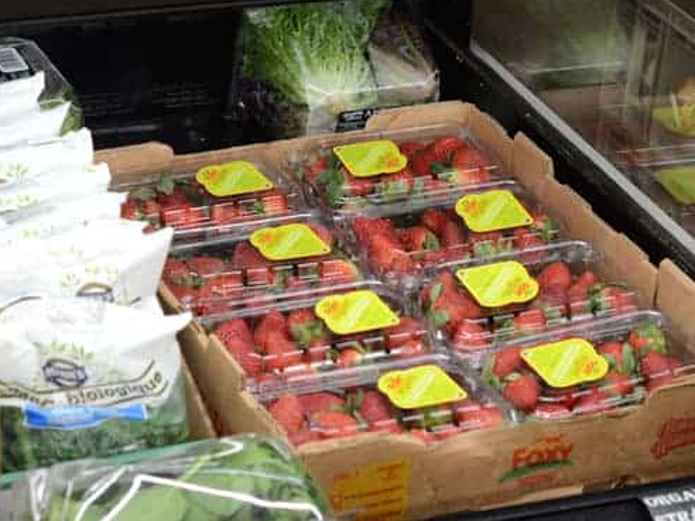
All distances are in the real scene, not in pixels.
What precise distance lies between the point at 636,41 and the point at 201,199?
0.66 m

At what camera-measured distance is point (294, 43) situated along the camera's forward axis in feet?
8.69

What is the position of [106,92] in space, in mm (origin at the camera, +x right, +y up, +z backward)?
(-371, 259, -2609)

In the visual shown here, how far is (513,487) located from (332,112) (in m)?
0.82

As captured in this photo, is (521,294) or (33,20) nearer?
(33,20)

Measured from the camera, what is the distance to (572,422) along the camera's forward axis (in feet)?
6.68

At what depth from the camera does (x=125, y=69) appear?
2592 millimetres

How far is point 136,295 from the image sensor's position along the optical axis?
79.1 inches

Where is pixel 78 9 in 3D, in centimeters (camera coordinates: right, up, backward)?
(-25, 24, -160)

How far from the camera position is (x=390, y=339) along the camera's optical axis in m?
2.17

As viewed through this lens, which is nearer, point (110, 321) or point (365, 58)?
point (110, 321)

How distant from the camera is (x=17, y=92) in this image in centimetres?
231

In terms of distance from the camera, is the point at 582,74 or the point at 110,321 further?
the point at 582,74

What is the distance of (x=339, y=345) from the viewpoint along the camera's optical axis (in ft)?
7.08

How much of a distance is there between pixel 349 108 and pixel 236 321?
0.59 metres

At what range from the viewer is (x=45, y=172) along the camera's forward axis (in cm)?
219

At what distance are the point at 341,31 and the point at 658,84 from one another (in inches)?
21.1

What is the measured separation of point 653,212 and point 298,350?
58 centimetres

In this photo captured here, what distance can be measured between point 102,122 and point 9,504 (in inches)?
37.4

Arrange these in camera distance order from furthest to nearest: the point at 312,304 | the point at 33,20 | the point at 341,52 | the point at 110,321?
1. the point at 341,52
2. the point at 312,304
3. the point at 110,321
4. the point at 33,20

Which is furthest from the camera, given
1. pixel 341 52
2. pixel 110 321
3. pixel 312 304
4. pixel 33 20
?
pixel 341 52

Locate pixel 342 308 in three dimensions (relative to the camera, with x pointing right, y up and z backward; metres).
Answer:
(-0.01, -0.06, -2.19)

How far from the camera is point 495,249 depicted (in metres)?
2.39
